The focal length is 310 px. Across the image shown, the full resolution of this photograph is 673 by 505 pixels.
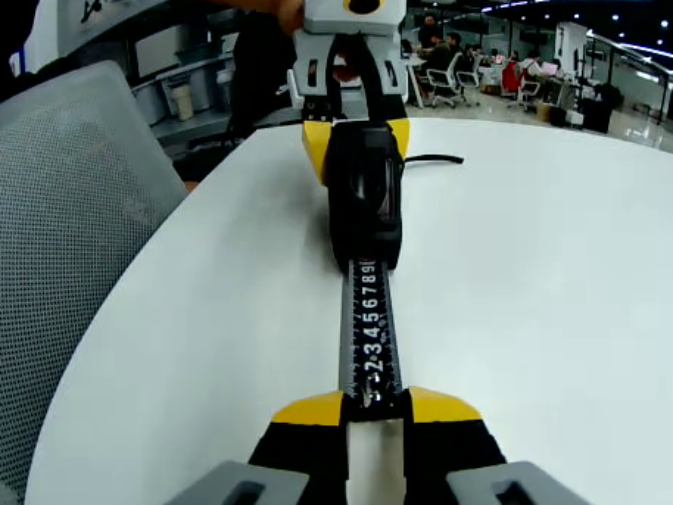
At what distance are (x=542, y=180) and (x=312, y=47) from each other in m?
0.289

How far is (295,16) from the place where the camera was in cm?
21.0

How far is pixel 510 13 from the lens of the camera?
385.1 cm

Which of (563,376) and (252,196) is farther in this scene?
(252,196)

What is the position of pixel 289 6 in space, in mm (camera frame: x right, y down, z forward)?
(-52, -217, 212)

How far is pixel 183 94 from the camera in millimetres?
1129

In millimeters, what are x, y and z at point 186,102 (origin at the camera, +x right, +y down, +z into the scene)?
(-693, -651, 1156)

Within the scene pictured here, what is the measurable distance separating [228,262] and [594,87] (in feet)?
18.156

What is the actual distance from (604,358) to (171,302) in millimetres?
276

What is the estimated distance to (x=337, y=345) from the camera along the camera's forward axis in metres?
0.158

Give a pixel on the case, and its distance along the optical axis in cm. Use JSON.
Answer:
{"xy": [367, 193], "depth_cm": 17.8}

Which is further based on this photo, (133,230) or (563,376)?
(133,230)

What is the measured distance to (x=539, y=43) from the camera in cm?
390.3

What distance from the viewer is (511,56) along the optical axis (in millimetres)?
4261

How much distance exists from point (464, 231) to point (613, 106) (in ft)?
18.395

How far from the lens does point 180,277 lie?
21.6 centimetres

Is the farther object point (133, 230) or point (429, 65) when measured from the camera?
point (429, 65)

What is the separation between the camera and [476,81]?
12.331 ft
